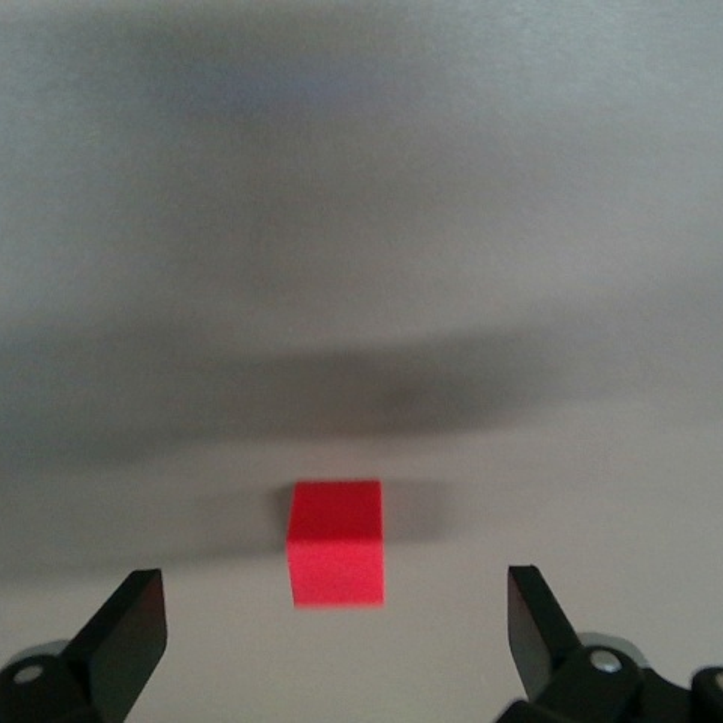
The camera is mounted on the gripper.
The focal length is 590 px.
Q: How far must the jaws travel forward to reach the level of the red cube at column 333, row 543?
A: Estimated 0.047 meters.
